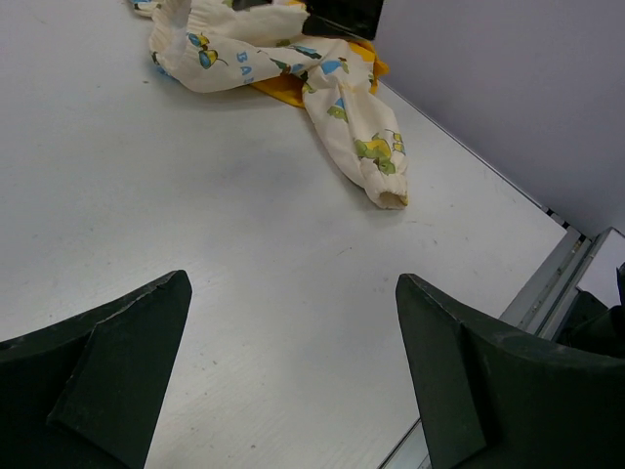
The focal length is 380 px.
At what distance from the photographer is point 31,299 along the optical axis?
0.917 feet

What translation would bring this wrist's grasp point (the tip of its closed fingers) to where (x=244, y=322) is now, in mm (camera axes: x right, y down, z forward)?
(-45, 53, 169)

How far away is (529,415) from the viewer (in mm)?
61

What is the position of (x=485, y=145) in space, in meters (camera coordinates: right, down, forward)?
(0.311, -0.161, 0.656)

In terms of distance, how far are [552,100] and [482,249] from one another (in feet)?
0.926

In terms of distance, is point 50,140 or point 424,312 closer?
point 424,312

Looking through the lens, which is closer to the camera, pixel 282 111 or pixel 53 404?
pixel 53 404

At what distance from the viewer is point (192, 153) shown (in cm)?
42.4

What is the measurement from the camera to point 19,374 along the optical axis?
2.51 inches

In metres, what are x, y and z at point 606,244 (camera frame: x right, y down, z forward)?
(0.446, 0.009, 0.560)

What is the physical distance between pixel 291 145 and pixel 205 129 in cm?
10.7

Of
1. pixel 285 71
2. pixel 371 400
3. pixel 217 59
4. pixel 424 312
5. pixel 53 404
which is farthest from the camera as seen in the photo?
pixel 285 71

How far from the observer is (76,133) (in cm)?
39.1

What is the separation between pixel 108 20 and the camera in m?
0.540

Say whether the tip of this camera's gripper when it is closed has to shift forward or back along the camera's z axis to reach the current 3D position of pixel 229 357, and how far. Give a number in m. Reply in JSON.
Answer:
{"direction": "forward", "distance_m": 0.148}

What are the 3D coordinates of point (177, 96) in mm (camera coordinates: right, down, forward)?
(-161, -178, 479)

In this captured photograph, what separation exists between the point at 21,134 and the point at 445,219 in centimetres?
47.7

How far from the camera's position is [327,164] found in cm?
48.5

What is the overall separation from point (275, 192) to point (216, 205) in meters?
0.071

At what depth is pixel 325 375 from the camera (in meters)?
0.311

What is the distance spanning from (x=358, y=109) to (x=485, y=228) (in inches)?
8.97

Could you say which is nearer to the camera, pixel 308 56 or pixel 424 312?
pixel 424 312

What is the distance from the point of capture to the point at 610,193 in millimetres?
562

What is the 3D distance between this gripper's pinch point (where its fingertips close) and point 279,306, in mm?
195

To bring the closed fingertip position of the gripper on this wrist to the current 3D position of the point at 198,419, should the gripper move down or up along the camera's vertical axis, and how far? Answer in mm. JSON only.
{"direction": "down", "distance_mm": 109}

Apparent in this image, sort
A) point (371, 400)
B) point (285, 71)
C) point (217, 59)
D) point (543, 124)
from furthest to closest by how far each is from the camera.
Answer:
point (543, 124) > point (285, 71) > point (217, 59) > point (371, 400)

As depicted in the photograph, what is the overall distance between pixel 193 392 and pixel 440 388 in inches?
8.64
